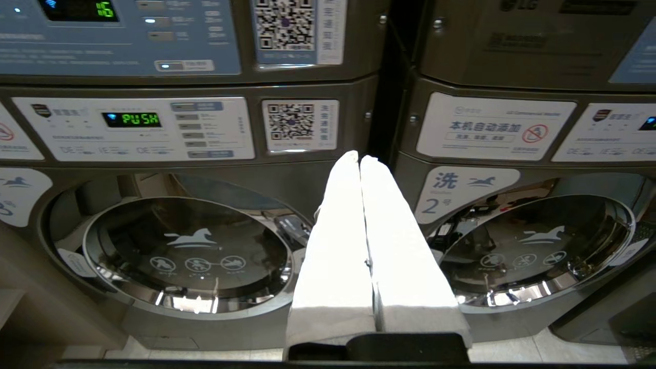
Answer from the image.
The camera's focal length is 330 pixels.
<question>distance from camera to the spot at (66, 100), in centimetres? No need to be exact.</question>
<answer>40 cm.</answer>
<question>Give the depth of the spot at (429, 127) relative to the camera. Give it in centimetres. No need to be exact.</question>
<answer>48 cm.</answer>
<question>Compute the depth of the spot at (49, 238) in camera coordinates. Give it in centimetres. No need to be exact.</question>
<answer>65 cm.</answer>
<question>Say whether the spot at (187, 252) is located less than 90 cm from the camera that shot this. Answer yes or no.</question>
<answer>Yes.</answer>
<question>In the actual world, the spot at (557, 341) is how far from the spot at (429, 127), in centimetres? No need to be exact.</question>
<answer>115 cm.</answer>
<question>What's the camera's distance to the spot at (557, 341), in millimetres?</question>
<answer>1177 mm.</answer>
